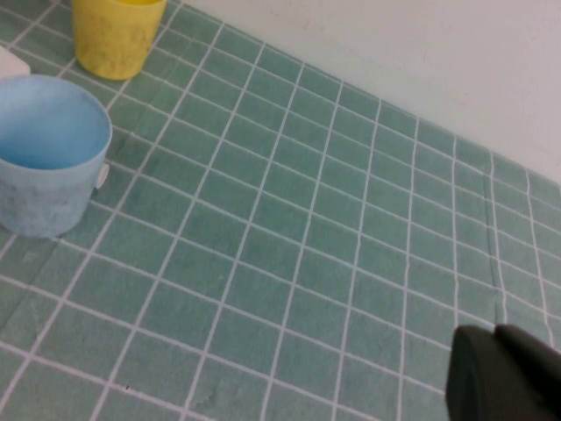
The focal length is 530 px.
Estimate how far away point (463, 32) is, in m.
0.57
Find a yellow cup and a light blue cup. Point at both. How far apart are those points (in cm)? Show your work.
Yellow cup: at (114, 30), depth ≈ 43.6 cm
Light blue cup: at (55, 126), depth ≈ 36.2 cm
Offset in the image plane ≈ 9.3 cm
Depth offset = 43.6 - 36.2 = 7.4 cm
Distance = √(offset in the image plane² + depth offset²) = √(9.3² + 7.4²) = 11.9 cm
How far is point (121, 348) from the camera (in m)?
0.34
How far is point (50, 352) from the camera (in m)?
0.33
